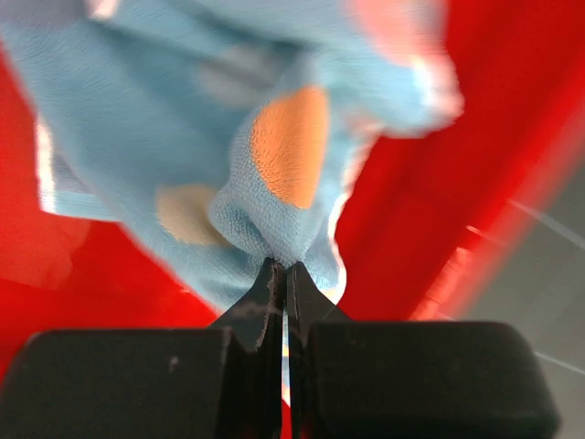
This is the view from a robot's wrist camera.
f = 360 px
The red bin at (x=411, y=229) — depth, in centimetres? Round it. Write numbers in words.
Twenty centimetres
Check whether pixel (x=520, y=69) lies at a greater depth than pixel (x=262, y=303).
Yes
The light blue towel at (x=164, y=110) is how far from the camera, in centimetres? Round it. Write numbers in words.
Sixteen centimetres
